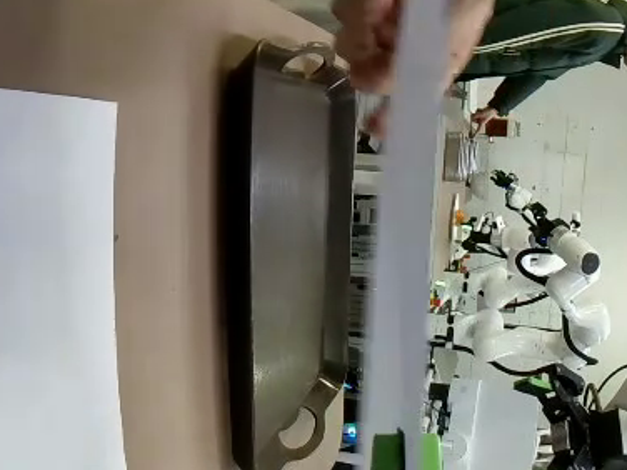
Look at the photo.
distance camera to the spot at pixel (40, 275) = 0.29 m
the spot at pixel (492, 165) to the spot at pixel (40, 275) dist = 4.79 m
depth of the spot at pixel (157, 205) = 0.39 m
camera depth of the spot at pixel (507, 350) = 2.15 m
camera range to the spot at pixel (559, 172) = 4.58 m
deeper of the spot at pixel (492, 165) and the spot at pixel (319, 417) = the spot at pixel (492, 165)
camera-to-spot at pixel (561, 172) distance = 4.57 m
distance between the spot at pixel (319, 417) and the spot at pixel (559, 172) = 4.44 m
